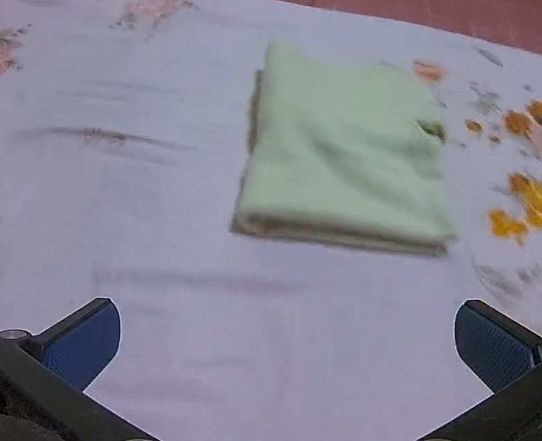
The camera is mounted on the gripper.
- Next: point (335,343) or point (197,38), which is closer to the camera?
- point (335,343)
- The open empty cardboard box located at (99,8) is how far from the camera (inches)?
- not in this picture
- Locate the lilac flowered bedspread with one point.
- (49,187)
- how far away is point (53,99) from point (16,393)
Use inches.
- roughly 18.8 inches
